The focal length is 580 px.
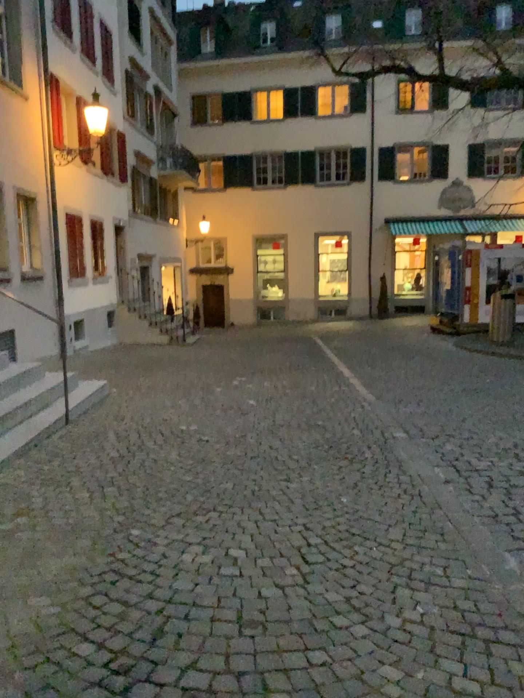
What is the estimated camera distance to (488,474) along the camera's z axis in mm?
4422

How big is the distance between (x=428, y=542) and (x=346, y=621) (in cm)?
102

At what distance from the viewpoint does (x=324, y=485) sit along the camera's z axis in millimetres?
4223

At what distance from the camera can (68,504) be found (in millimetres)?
3701

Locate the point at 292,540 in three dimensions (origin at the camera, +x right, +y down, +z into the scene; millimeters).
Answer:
(177, 1126, 3293)

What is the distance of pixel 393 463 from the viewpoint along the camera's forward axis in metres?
4.72

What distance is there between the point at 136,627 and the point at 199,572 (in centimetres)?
52

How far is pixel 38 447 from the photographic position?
4.84 metres

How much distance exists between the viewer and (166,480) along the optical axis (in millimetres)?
4238

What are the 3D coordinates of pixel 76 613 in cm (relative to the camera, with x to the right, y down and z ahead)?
(-78, 115, 246)

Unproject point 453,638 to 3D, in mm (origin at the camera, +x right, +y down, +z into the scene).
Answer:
(808, 1248, 2443)

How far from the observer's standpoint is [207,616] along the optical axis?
248cm

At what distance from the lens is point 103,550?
121 inches

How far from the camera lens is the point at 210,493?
3.99 m

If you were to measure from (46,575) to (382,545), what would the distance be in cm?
178
